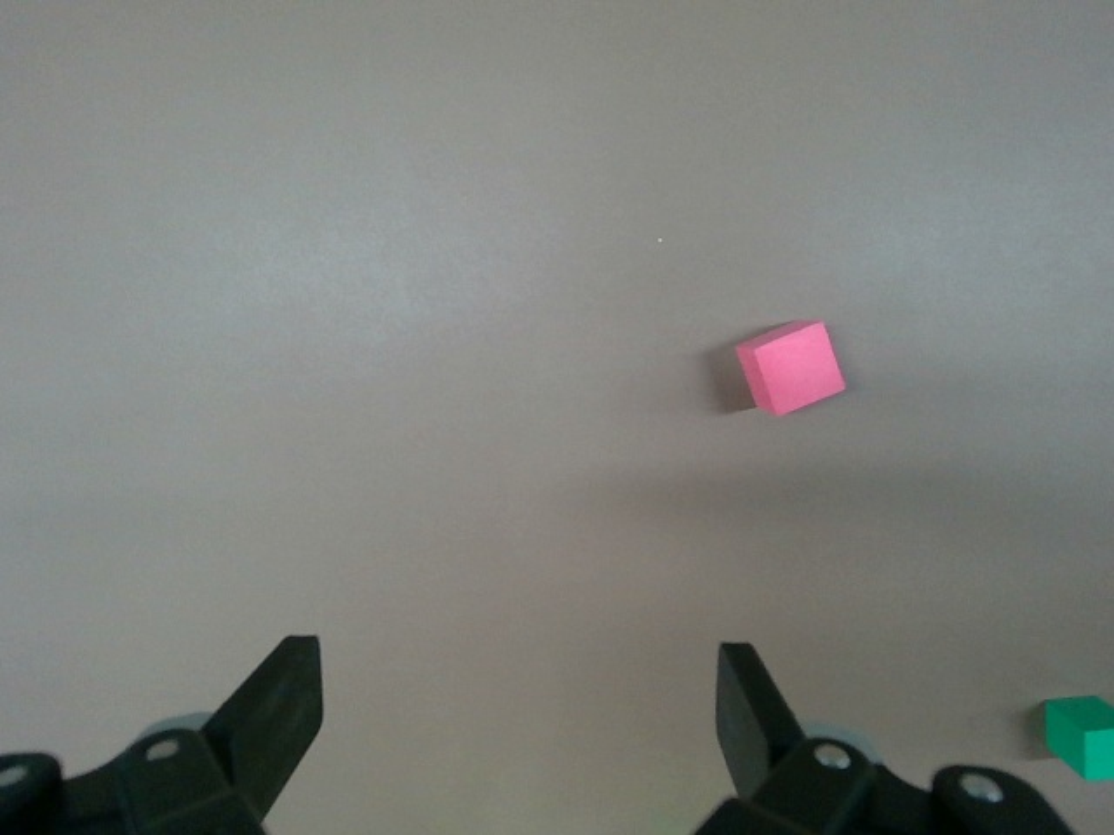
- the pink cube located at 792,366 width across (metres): 0.071
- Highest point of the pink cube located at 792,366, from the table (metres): 0.059
